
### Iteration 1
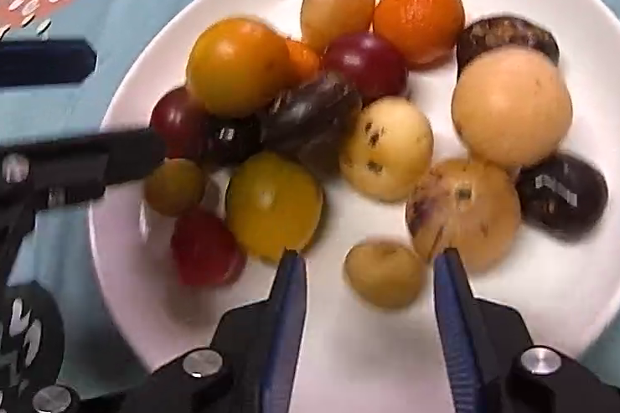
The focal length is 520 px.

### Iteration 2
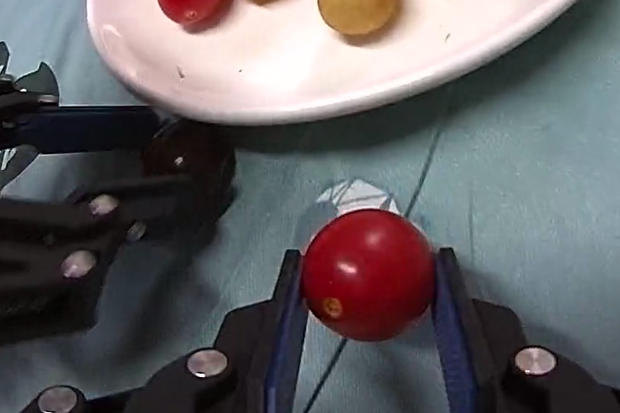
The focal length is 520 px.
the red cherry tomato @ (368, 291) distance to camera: 10 cm
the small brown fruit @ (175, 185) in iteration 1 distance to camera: 21 cm
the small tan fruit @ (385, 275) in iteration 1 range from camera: 17 cm
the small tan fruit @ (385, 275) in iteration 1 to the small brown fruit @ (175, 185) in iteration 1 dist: 10 cm
